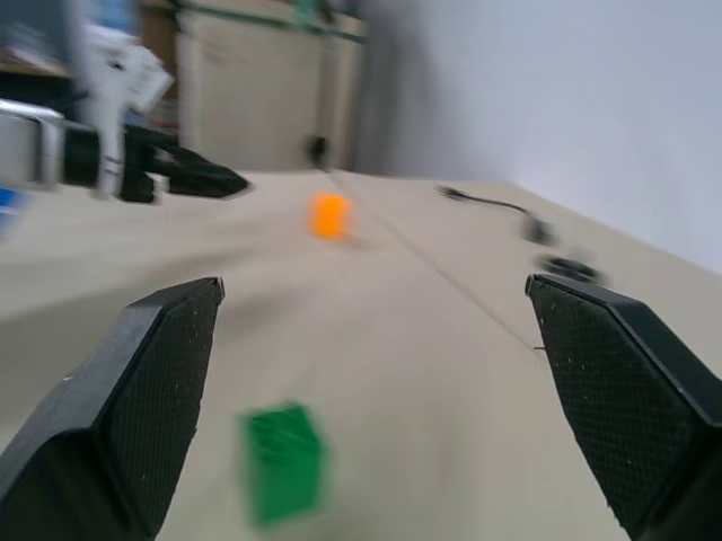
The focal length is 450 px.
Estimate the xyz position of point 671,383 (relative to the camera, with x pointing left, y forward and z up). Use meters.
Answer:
(-0.043, 0.060, -0.016)

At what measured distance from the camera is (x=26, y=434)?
0.054 m

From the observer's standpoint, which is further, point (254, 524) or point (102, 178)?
point (102, 178)

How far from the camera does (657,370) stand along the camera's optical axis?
0.063 metres

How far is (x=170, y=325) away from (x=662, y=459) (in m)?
0.077

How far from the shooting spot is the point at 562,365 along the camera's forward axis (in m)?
0.088

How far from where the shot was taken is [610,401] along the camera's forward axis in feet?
0.235

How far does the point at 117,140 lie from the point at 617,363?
0.354m

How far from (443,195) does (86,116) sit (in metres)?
0.550

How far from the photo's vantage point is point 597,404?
75 millimetres

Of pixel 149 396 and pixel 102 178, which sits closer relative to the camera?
pixel 149 396

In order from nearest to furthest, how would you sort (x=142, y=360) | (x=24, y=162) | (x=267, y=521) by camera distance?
1. (x=142, y=360)
2. (x=267, y=521)
3. (x=24, y=162)

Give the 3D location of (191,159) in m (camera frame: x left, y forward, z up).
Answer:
(0.135, 0.364, 0.089)

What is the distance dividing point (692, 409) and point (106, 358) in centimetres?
8.0

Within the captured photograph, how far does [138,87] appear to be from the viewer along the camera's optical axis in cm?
34.2

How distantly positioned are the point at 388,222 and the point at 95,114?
355 millimetres

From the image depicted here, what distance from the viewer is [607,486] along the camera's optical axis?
2.87 inches

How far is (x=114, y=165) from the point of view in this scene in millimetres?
327

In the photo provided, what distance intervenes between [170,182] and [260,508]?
0.265 m

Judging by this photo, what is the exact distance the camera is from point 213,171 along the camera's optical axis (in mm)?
375

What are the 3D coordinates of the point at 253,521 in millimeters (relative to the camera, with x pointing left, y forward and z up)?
(45, 194, -112)

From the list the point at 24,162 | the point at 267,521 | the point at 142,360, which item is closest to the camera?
the point at 142,360

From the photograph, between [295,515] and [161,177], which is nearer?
[295,515]
